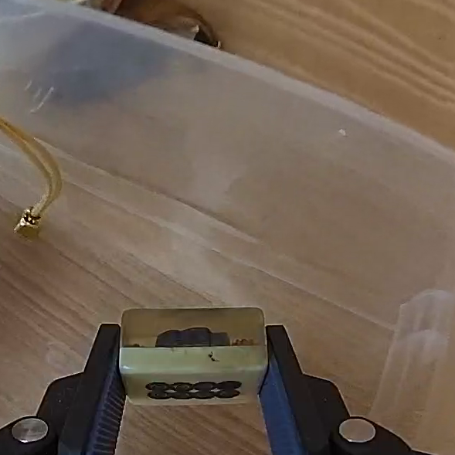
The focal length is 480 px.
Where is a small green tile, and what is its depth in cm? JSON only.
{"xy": [191, 355], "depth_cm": 10.6}
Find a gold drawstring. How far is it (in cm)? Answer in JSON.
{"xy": [50, 188], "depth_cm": 18.1}
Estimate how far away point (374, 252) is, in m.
0.152
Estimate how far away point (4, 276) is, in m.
0.166
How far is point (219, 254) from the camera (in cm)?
17.7
